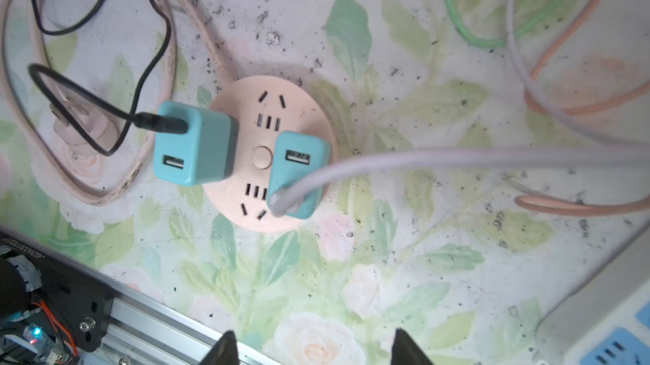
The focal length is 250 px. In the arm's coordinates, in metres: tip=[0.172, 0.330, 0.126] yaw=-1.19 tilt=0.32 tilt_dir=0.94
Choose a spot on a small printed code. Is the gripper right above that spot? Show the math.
Small printed code: at (22, 249)
Where the gripper would land: (336, 236)
Gap right in the image ≈ -0.308 m
Gap up in the image ≈ -0.025 m
Image right, in the arm's axes = (cos(yaw), sin(yaw)) = (cos(-1.19), sin(-1.19)) = (0.372, -0.928)
Image up, in the arm's axes = (-sin(yaw), cos(yaw)) = (0.928, 0.372)
Move = gap right × image right + gap up × image up = -0.308 × (0.372, -0.928) + (-0.025) × (0.928, 0.372) = (-0.138, 0.277) m
New position = tip + move = (0.172, 0.330) + (-0.138, 0.277) = (0.034, 0.607) m
Length of the move = √((-0.138)² + 0.277²) = 0.309 m
Lined up (within 0.02 m)? 0.309 ≥ 0.02, so no
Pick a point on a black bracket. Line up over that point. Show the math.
Black bracket: at (60, 289)
Where the gripper would land: (336, 236)
Gap right in the image ≈ -0.266 m
Gap up in the image ≈ -0.059 m
Image right, in the arm's axes = (cos(yaw), sin(yaw)) = (cos(-1.19), sin(-1.19)) = (0.372, -0.928)
Image up, in the arm's axes = (-sin(yaw), cos(yaw)) = (0.928, 0.372)
Move = gap right × image right + gap up × image up = -0.266 × (0.372, -0.928) + (-0.059) × (0.928, 0.372) = (-0.154, 0.225) m
New position = tip + move = (0.172, 0.330) + (-0.154, 0.225) = (0.018, 0.555) m
Length of the move = √((-0.154)² + 0.225²) = 0.273 m
Lined up to begin with (within 0.02 m)? 0.273 ≥ 0.02, so no
